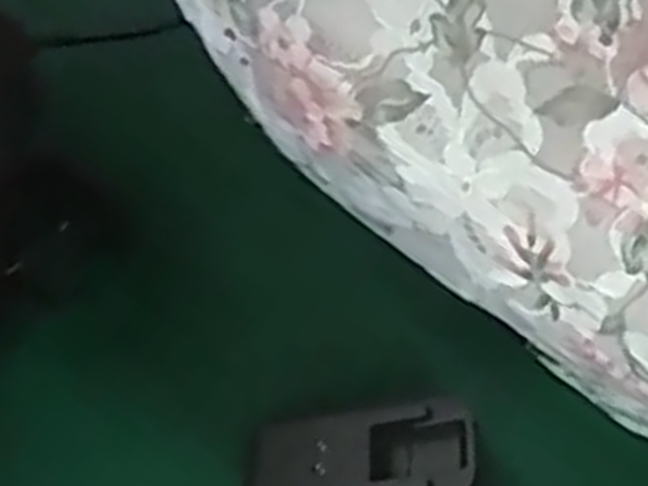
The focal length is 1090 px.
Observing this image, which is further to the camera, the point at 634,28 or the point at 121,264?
the point at 121,264

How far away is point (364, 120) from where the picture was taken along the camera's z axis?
0.223 meters

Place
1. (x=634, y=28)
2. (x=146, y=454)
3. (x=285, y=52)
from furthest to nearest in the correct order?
(x=146, y=454)
(x=285, y=52)
(x=634, y=28)

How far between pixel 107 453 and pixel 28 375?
0.033 meters

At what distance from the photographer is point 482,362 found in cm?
33.1

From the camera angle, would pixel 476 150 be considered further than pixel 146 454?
No

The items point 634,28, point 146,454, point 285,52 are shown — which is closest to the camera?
point 634,28

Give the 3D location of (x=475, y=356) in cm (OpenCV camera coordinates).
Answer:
(4.6, 3.5, 33.2)

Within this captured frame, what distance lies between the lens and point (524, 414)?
0.324 metres

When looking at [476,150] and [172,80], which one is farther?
[172,80]

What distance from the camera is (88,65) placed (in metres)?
0.342

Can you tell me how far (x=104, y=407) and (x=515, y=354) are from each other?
0.125 metres

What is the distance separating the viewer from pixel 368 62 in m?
0.220

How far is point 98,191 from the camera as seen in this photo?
13.36 inches

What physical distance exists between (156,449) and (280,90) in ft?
0.448

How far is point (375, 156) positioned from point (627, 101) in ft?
0.170

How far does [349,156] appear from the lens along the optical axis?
228 millimetres

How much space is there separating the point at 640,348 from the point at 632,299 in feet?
0.037

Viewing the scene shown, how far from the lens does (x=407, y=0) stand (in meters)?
0.217

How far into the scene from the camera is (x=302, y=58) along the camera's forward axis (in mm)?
223

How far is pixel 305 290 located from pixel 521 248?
0.428ft

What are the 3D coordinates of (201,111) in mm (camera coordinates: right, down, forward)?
(-39, -41, 346)

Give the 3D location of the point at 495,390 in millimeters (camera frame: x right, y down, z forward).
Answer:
(52, 45, 328)
